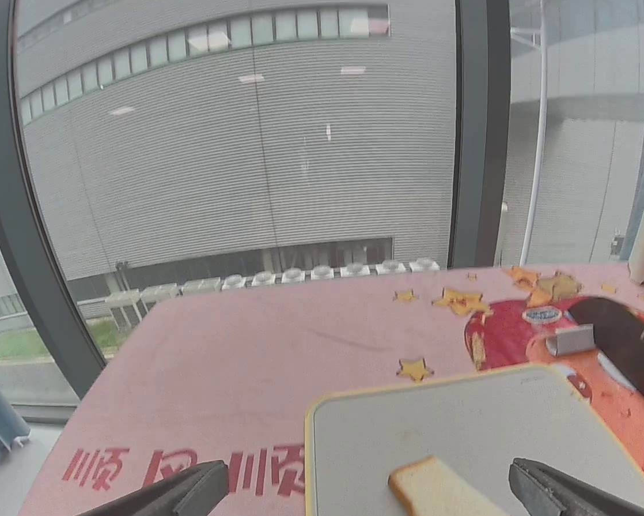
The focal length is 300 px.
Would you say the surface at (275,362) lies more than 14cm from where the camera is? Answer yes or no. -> yes
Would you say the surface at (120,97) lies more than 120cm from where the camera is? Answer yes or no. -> no
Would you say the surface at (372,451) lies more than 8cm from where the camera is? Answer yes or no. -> yes
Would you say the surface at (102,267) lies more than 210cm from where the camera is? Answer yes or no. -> no
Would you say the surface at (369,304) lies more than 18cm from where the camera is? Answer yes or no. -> yes
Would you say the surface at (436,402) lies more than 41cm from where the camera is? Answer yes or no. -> no
